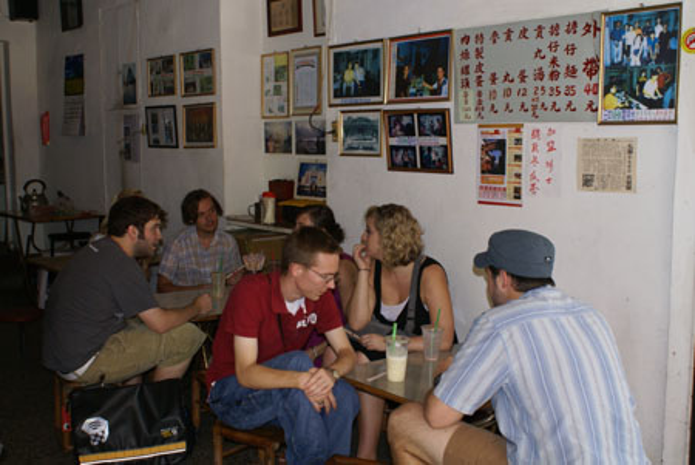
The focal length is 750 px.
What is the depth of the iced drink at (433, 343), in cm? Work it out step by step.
Edges: (431, 325), (431, 361)
Physical span ≈ 14.4 cm
Apparent span = 361 - 325 = 36 px
Distance = focal length * physical span / apparent span = 750 * 14.4 / 36 = 300.0 cm
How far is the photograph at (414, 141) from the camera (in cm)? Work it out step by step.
Edges: (385, 141), (452, 141)
Physical span ≈ 30.9 cm
Apparent span = 452 - 385 = 67 px
Distance = focal length * physical span / apparent span = 750 * 30.9 / 67 = 345.9 cm
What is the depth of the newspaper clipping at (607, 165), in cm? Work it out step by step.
Edges: (576, 164), (636, 164)
Physical span ≈ 22.9 cm
Apparent span = 636 - 576 = 60 px
Distance = focal length * physical span / apparent span = 750 * 22.9 / 60 = 286.2 cm
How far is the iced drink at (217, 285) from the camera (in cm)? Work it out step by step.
Edges: (219, 271), (218, 299)
Physical span ≈ 15.3 cm
Apparent span = sqrt((219 - 218)^2 + (299 - 271)^2) = 28 px
Distance = focal length * physical span / apparent span = 750 * 15.3 / 28 = 409.8 cm
